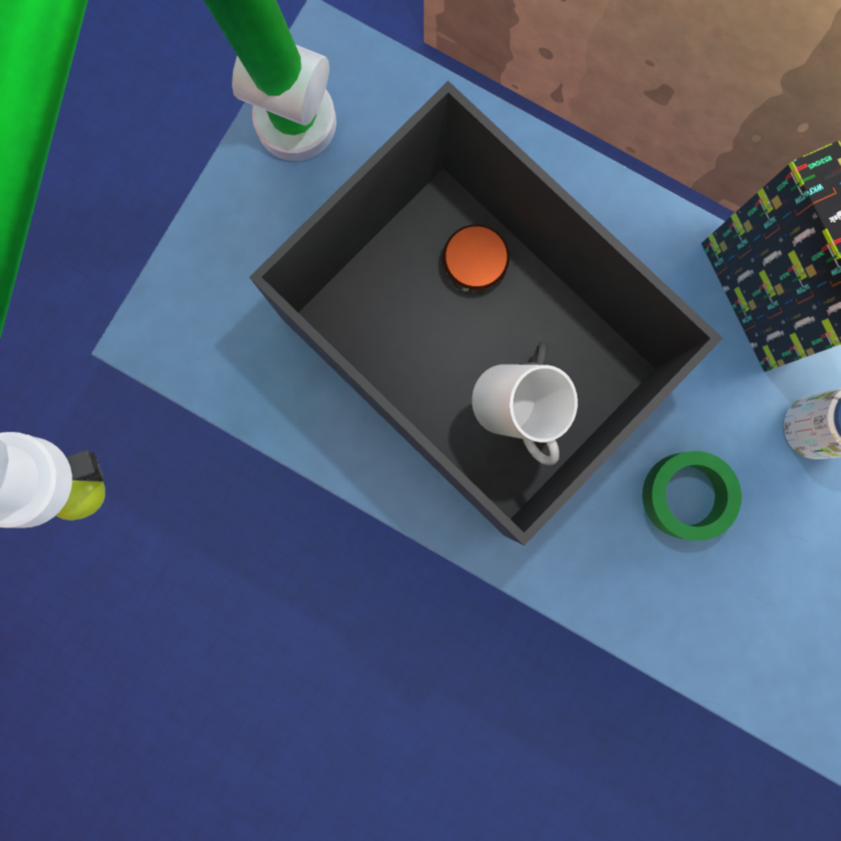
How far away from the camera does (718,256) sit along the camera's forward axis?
1106 millimetres

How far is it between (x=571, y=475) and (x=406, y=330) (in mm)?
311

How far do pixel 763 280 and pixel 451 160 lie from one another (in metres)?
0.406

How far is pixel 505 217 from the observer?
3.628ft

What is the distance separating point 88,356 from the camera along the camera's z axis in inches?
70.71

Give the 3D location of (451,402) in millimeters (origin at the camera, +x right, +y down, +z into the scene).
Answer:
(40, -23, 1118)

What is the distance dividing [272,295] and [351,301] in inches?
9.07

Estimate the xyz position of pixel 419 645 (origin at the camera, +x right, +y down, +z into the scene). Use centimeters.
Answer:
(-0.3, 45.2, 174.5)

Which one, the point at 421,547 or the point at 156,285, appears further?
the point at 421,547

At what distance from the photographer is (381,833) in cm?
171.3

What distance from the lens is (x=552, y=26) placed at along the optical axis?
5.083 feet

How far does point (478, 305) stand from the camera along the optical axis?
1.129 meters

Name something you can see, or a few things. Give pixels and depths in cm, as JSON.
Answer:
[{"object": "can", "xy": [475, 259], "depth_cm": 109.9}, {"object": "box", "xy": [786, 261], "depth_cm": 95.1}]

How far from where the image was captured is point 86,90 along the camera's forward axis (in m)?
1.845

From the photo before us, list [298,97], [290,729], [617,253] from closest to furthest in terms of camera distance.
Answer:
[617,253]
[298,97]
[290,729]

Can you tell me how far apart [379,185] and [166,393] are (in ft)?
1.275

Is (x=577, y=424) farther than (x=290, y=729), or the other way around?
(x=290, y=729)

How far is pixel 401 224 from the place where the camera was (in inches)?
44.83
